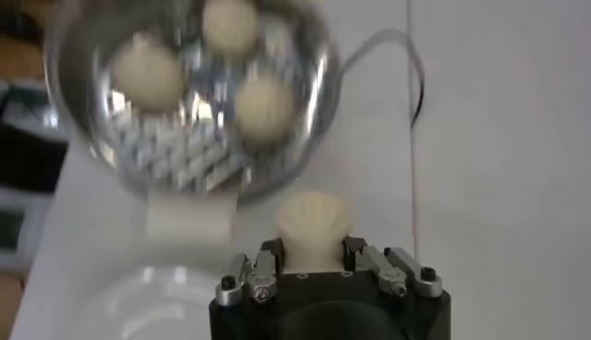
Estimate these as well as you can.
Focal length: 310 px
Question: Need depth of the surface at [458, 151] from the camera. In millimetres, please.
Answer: 575 millimetres

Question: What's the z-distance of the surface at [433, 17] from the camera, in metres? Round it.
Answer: 0.65 metres

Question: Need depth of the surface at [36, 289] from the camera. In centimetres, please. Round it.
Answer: 41 centimetres

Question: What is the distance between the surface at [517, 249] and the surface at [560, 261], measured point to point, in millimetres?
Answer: 74 millimetres

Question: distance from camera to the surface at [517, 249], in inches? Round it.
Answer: 21 inches

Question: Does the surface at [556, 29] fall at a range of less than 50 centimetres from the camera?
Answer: No

